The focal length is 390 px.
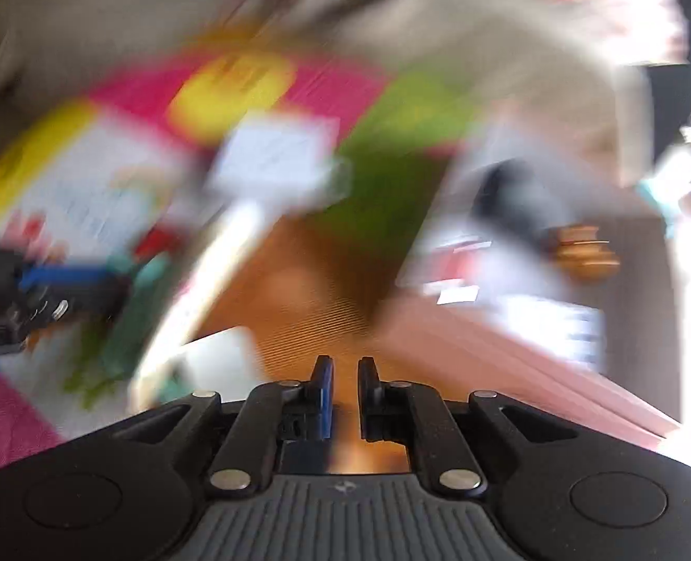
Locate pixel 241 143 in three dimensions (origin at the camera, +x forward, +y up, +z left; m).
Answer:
(0.248, 0.093, 0.071)

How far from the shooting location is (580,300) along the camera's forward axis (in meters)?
0.26

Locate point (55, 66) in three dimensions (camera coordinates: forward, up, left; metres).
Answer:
(0.589, 0.475, 0.650)

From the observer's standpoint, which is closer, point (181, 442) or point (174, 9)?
point (181, 442)

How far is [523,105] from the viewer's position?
34.5 cm

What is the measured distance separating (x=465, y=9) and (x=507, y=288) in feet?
0.89

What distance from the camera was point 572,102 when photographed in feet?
1.02

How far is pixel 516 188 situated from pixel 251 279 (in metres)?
0.19

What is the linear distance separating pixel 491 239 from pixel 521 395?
0.13 metres

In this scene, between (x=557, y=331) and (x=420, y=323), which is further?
(x=557, y=331)

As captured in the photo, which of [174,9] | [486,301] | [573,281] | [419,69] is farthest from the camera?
[174,9]

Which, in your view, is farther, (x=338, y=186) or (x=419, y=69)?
(x=419, y=69)

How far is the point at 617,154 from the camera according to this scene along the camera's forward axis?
316mm

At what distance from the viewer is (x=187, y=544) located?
0.04m

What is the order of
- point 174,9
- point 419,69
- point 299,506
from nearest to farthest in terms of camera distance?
point 299,506
point 419,69
point 174,9

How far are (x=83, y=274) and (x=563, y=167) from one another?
0.34m

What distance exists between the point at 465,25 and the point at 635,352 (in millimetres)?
329

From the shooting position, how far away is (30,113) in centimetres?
77.1

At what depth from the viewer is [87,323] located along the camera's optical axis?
0.19 metres

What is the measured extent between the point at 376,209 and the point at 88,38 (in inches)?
27.47

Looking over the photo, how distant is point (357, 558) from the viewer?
0.136ft

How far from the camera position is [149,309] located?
18.6cm

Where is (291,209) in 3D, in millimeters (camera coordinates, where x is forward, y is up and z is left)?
(256, 48, 36)
